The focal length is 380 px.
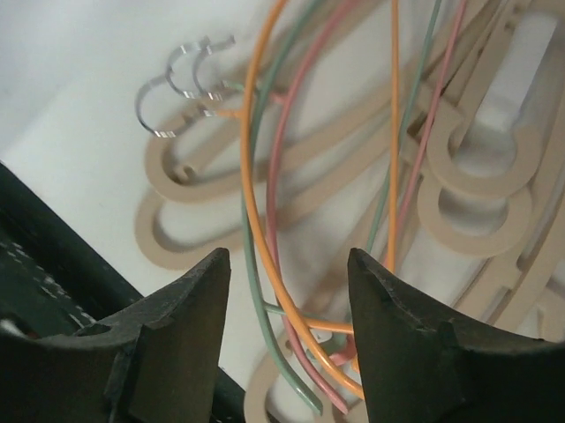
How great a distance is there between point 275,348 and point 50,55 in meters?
0.333

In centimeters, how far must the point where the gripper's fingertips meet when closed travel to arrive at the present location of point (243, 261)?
16.7

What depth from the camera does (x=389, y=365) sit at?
3.41 inches

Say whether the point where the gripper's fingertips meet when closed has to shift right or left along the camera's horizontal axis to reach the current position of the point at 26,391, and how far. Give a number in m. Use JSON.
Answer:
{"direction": "left", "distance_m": 0.030}

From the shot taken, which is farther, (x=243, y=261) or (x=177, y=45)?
(x=177, y=45)

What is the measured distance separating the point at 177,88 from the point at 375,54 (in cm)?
17.5

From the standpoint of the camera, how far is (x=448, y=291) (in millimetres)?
293

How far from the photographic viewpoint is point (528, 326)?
0.283 m

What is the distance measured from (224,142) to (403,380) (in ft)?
0.912

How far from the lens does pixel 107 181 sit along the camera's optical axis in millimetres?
333

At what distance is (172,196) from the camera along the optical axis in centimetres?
31.7

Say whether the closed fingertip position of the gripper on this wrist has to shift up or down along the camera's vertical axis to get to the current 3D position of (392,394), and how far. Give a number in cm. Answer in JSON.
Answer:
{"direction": "down", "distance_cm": 2.4}

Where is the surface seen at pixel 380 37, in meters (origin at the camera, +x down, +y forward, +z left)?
(-0.151, 0.327, -0.086)

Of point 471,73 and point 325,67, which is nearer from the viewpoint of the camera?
point 471,73

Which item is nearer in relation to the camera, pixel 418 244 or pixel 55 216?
pixel 418 244

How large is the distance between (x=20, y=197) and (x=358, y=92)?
12.35 inches

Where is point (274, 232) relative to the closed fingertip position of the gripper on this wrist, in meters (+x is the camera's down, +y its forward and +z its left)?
(0.000, 0.156, 0.009)

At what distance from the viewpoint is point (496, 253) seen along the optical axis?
287mm

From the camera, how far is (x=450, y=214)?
29.9cm

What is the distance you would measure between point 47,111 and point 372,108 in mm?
291

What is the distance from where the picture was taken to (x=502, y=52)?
29.0cm

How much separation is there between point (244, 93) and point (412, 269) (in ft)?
0.629

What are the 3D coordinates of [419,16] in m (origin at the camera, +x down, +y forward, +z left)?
(-0.170, 0.326, -0.120)

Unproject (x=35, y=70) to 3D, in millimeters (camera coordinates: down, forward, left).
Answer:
(-130, 355, 228)

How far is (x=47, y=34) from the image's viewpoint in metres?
0.359
